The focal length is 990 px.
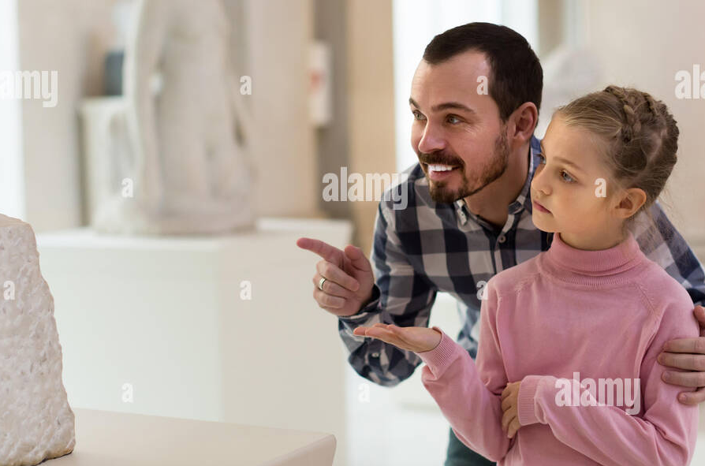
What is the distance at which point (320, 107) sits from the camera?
7356mm

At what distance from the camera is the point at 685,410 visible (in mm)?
1527

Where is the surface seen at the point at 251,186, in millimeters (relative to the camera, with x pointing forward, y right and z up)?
(4513, -461, 212)

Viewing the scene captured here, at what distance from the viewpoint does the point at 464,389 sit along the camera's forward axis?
149 centimetres

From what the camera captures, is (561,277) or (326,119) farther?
(326,119)

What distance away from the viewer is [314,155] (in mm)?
7351

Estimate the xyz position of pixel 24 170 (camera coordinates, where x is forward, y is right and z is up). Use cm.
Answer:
(505, -167, 32)

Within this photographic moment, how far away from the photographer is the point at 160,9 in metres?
4.20

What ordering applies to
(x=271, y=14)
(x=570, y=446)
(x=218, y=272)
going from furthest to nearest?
(x=271, y=14)
(x=218, y=272)
(x=570, y=446)

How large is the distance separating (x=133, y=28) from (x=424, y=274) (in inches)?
96.8

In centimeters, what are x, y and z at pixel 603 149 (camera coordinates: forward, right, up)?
(149, 38, 13)

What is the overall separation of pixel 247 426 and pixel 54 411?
287 millimetres

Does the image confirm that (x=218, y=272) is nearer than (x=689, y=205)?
Yes

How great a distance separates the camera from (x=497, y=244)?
2.08m

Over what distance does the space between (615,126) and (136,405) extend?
2727 mm

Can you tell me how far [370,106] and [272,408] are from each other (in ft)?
13.2

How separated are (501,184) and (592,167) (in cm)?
49

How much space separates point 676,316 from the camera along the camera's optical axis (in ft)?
5.01

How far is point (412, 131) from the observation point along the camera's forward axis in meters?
1.74

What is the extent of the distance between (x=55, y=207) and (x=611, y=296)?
13.8 ft

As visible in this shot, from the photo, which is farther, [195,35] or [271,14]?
[271,14]

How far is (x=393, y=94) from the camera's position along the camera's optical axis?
7738 millimetres

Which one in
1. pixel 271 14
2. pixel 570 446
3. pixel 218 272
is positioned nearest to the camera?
pixel 570 446
